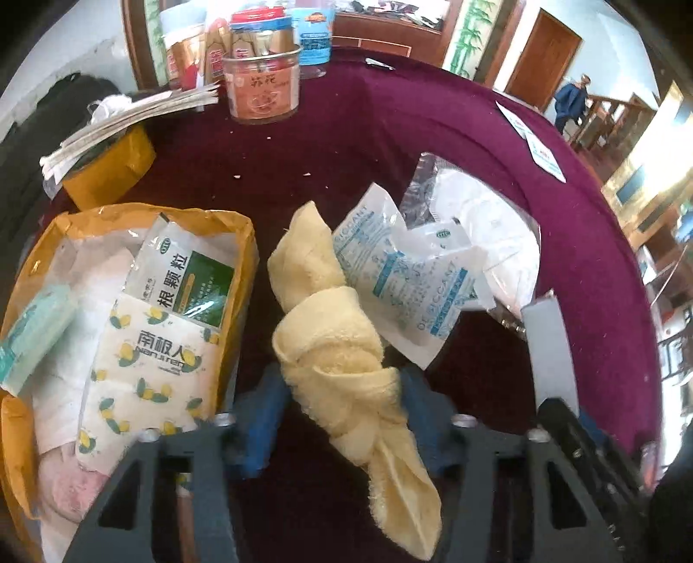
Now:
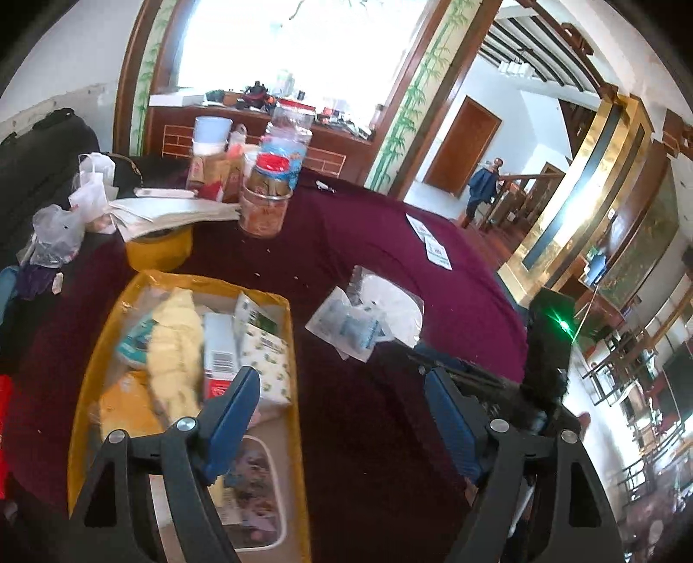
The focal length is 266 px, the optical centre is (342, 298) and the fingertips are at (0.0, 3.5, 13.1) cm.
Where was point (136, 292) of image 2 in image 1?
[48, 252]
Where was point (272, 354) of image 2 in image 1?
[159, 376]
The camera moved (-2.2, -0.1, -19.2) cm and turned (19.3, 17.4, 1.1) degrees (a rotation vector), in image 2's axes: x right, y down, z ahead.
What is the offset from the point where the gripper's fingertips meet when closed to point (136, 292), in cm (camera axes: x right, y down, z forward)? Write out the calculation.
Match in image 1: (48, 252)
Lens distortion: too large to triangulate
Depth ≈ 22.6 cm
Right of the camera ≈ -22.4 cm
Down from the camera ≈ -0.6 cm
From the fingertips = (right, down, depth) - fingertips = (-22.4, -0.6, 22.6) - (0.0, 3.5, 13.1) = (-22.4, -4.1, 9.5) cm
Would closing now pinch that exact spot? no
